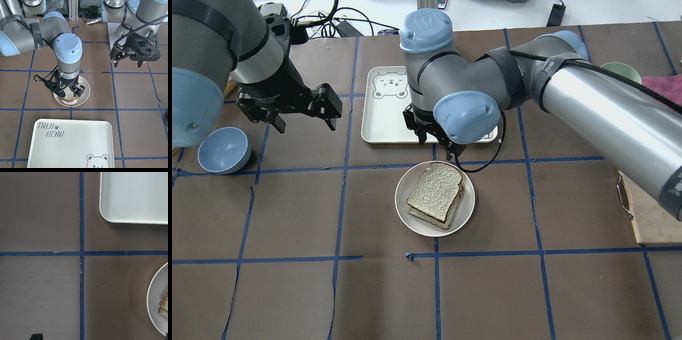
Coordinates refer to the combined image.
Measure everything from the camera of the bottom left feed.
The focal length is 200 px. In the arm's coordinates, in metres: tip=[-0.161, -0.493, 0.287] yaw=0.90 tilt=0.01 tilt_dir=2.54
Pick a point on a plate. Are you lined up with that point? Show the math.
Plate: pixel (155, 296)
Spot straight below the gripper: (92, 279)
Gap right in the picture ≈ 0.143 m
Gap up in the picture ≈ -0.040 m
Picture right, in the arm's axes = (cos(yaw), sin(yaw)) = (cos(0.90), sin(0.90)) = (0.622, 0.783)
Picture up, in the arm's axes = (-sin(yaw), cos(yaw)) = (-0.783, 0.622)
Move = gap right × picture right + gap up × picture up = 0.143 × (0.622, 0.783) + (-0.040) × (-0.783, 0.622) = (0.120, 0.087) m
New position = tip + move = (-0.161, -0.493) + (0.120, 0.087) = (-0.041, -0.406) m
Distance to move = √(0.120² + 0.087²) = 0.148 m
Lined up (within 0.02 m)? 0.148 ≥ 0.02, so no
